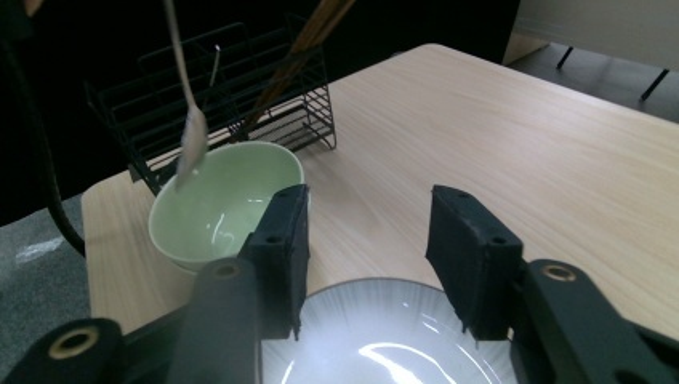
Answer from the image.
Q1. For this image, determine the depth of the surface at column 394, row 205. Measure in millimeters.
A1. About 348 millimeters.

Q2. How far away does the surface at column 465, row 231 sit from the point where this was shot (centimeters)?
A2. The surface at column 465, row 231 sits about 8.1 centimeters away.

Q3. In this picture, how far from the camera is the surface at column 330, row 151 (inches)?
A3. 16.9 inches.

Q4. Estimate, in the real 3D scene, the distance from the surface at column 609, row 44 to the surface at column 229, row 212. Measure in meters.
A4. Just about 1.605 meters.

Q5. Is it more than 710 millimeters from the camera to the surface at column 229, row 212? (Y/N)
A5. N

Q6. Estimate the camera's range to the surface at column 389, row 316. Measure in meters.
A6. Depth: 0.244 meters.

